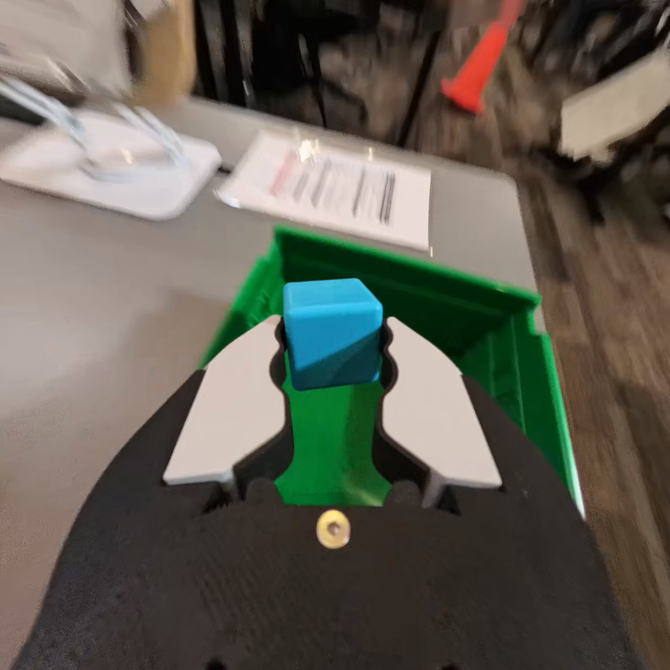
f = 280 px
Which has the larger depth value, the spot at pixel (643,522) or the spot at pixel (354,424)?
The spot at pixel (643,522).
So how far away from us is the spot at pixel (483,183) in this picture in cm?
47.3 centimetres.
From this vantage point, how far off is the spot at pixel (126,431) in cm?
22.4 centimetres.
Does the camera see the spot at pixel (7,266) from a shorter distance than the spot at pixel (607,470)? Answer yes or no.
Yes.
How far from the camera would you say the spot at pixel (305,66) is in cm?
191.1 centimetres.
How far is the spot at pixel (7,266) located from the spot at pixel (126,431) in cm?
22.4 centimetres.
